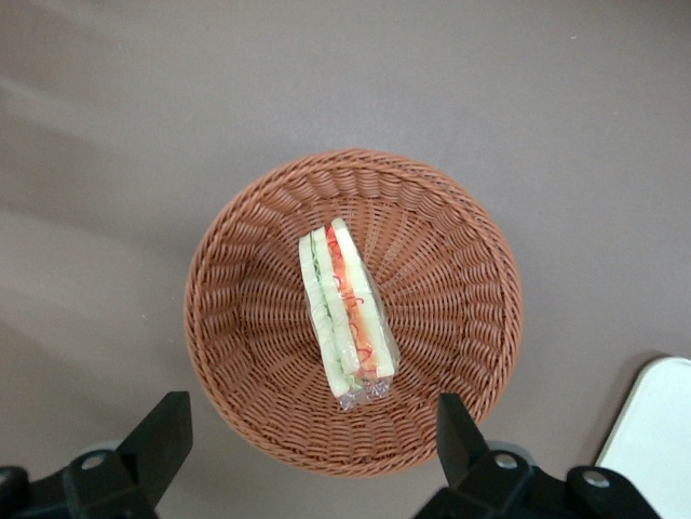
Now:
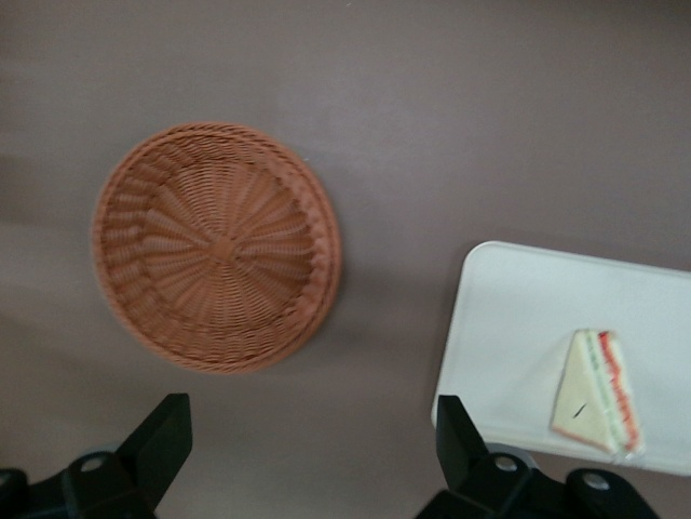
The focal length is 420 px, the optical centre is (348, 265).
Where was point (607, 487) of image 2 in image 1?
on the gripper
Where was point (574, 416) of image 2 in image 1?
out of view
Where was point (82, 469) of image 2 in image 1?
on the gripper
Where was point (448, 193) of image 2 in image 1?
[637, 289]
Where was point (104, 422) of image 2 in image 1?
hidden
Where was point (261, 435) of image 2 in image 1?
out of view
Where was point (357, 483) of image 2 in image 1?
out of view
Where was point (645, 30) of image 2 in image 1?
out of view
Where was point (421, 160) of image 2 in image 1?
[615, 245]
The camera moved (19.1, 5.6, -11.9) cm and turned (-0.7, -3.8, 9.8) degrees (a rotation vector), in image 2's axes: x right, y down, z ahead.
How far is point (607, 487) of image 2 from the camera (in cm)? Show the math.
In image 1: it moves with the camera, so can't triangulate
Depth ≈ 9.2 cm
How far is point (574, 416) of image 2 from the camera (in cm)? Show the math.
In image 1: out of view, so can't triangulate
Depth ≈ 54.3 cm
